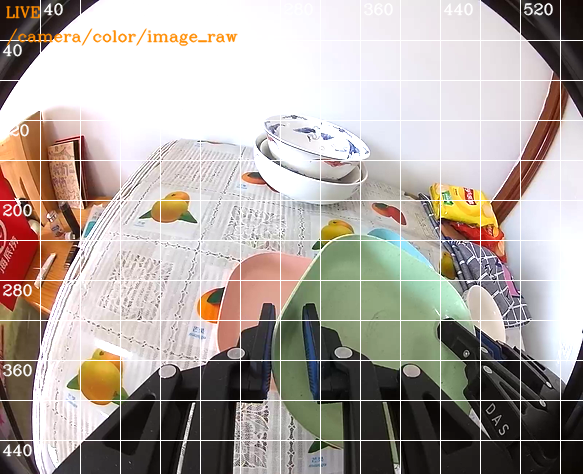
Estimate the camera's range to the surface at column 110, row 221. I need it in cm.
Approximately 24.3 cm.
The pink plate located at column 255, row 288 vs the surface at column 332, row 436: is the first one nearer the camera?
No
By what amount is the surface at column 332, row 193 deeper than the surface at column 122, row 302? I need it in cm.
Depth difference is 11.9 cm.
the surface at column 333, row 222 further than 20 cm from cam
Yes
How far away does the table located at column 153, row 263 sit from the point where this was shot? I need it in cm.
Looks like 22.8 cm.
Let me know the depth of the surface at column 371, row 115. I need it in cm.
About 38.5 cm.
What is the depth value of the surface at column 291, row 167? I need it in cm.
Its depth is about 31.0 cm.
